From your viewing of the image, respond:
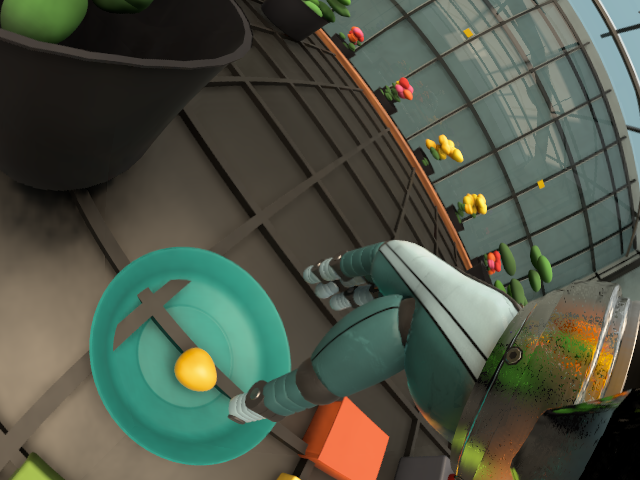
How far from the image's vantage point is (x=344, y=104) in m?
1.09

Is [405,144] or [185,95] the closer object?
[185,95]

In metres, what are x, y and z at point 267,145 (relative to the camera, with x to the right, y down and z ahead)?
(-0.108, -0.195, 0.536)

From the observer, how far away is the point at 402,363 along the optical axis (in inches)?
2.90

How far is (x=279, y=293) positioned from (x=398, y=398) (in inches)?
14.12

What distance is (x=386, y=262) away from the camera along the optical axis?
10.4 cm

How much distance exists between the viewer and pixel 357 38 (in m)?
1.83

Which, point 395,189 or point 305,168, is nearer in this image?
point 305,168

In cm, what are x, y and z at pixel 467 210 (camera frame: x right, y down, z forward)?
(127.1, -25.4, 212.2)

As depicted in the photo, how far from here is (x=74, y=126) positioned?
0.394 feet

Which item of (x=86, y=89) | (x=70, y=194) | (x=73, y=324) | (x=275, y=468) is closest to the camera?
(x=86, y=89)

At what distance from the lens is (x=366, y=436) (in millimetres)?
341

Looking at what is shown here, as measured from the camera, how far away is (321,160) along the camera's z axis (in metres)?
0.69

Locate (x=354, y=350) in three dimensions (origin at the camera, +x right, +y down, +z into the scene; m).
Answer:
(0.010, 0.033, 0.076)

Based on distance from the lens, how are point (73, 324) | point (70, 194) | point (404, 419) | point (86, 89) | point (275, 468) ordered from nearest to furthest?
point (86, 89) < point (73, 324) < point (70, 194) < point (275, 468) < point (404, 419)

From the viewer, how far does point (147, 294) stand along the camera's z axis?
23.9 centimetres

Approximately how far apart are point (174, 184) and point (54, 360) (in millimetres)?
267

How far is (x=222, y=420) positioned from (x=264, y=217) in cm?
29.3

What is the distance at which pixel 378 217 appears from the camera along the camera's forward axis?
812mm

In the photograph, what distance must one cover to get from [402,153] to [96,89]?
1591 millimetres

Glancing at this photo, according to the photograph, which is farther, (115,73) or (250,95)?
(250,95)

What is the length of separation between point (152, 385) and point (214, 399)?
73mm

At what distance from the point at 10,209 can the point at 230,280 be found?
276mm
